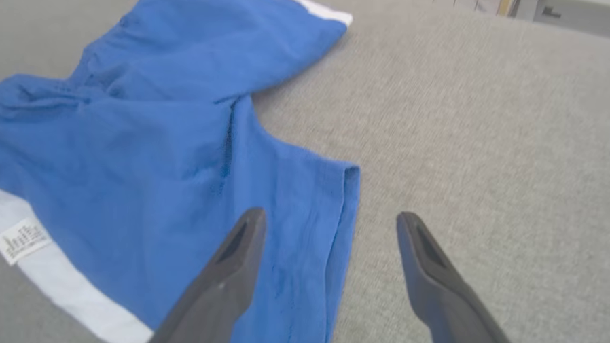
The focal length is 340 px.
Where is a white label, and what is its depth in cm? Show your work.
Pixel: (23, 239)
Opposite edges: (0, 252), (43, 228)
Size in the image = sqrt((43 - 0)**2 + (252 - 228)**2) = 49 px
Real size ~ 3.1 cm
Depth = focal length * real size / size in the image = 340 * 3.1 / 49 = 21.5 cm
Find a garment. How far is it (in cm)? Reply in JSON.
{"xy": [126, 151], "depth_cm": 21.3}
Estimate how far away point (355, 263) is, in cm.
18.5
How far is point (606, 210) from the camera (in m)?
0.185
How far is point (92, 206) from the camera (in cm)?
21.4
